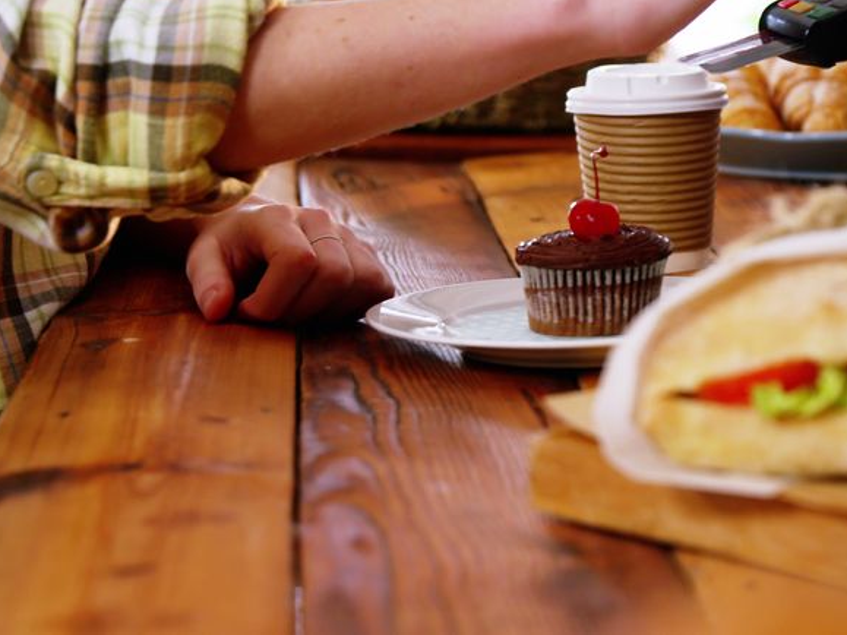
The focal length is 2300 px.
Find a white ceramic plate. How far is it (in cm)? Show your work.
Position in the image: (487, 324)
Edge pixels: (370, 309), (613, 343)
Size in the image = √((613 − 370)² + (343 − 309)²) = 245 px
Physical size ≈ 11.4 cm
Distance from the camera = focal length × physical size / size in the image = 2300 × 11.4 / 245 = 107.0 cm
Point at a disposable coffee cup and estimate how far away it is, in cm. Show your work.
Position in the image: (654, 151)
Edge pixels: (623, 65), (698, 269)
Size in the image = √((698 − 623)² + (269 − 65)²) = 217 px
Physical size ≈ 11.8 cm
Distance from the camera = focal length × physical size / size in the image = 2300 × 11.8 / 217 = 125.1 cm
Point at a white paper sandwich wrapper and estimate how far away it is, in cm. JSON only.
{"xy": [797, 246], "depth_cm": 74.7}
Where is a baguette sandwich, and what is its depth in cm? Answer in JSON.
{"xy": [831, 360], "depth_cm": 74.4}
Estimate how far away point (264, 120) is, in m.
1.00
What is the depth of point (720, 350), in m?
0.76
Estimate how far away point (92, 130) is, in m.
0.97
